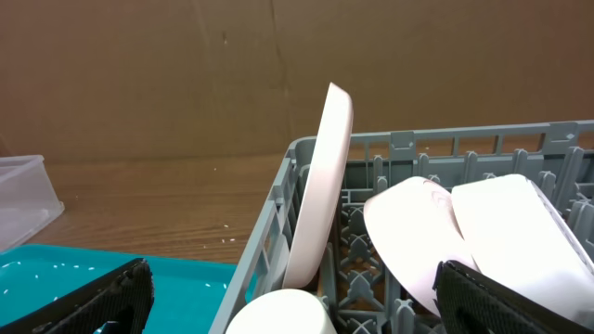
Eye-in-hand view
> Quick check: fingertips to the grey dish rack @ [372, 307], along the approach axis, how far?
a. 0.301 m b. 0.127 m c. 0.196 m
b
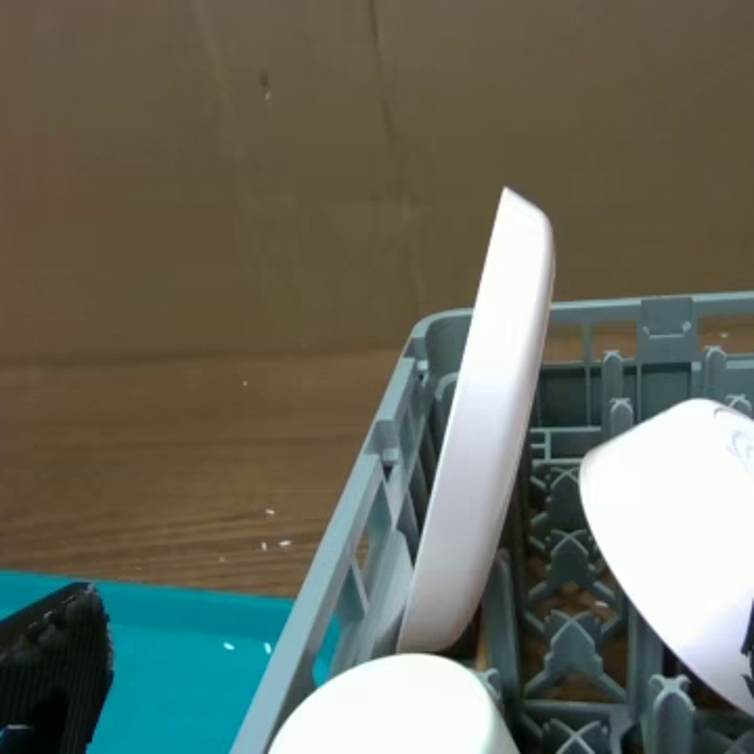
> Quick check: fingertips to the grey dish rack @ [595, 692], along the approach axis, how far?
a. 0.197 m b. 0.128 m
b
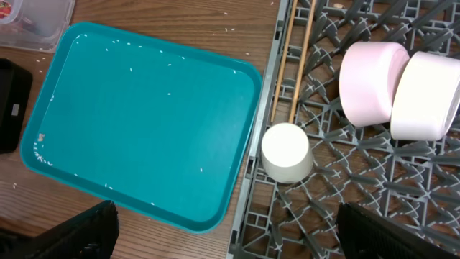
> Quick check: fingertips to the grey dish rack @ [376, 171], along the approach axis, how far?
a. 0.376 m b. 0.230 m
b
